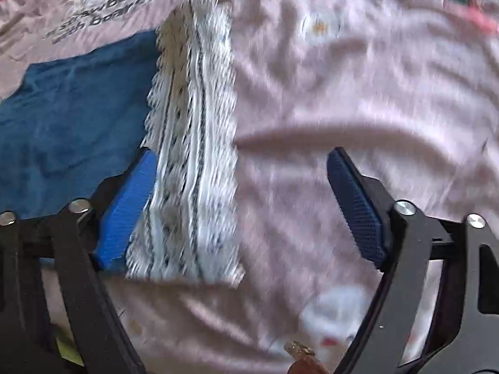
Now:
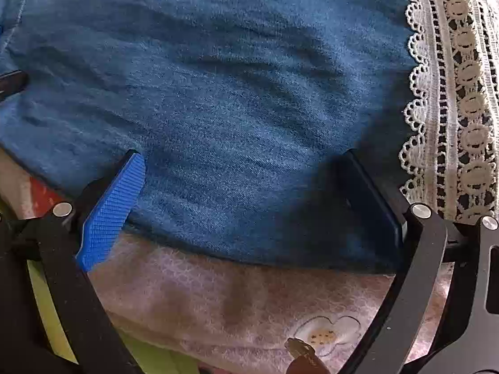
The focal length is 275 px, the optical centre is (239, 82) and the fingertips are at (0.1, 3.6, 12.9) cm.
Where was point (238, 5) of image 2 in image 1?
[66, 138]
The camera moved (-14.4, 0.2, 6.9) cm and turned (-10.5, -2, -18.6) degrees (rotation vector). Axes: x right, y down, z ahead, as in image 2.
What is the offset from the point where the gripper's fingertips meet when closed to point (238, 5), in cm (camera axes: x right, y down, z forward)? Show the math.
In image 1: (66, 138)
Lens distortion: too large to triangulate
Depth by eye ≈ 13.6 cm
Right of the camera ≈ 0.0 cm
Down from the camera ≈ -4.0 cm
From the fingertips = (right, down, depth) − fingertips = (0.0, -4.0, 13.6) − (0.1, 3.6, 12.9) = (-0.1, -7.6, 0.7) cm
Between the fingers? no
